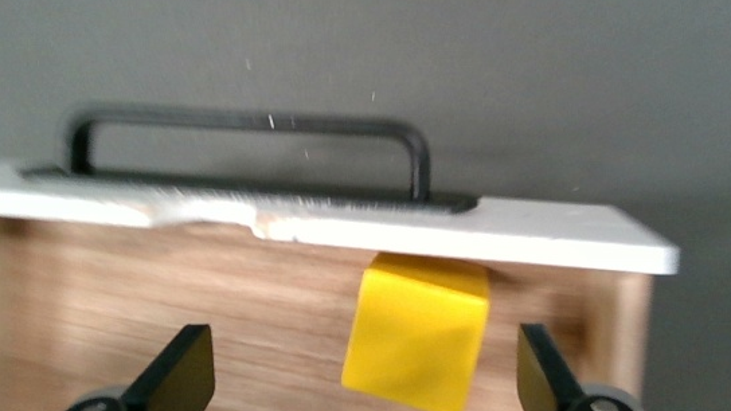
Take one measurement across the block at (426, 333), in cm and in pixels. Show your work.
True size: about 4.9 cm
Opposite edges: (354, 318), (481, 345)
Size in pixels = sqrt((481 - 354)^2 + (345 - 318)^2) = 130 px
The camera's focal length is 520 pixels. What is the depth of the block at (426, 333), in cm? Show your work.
Depth = focal length * true size / size in pixels = 520 * 4.9 / 130 = 19.6 cm
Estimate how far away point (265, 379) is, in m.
0.263
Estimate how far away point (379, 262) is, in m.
0.204
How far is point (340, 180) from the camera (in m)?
0.365
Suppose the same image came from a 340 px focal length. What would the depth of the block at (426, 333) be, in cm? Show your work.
Depth = focal length * true size / size in pixels = 340 * 4.9 / 130 = 12.8 cm
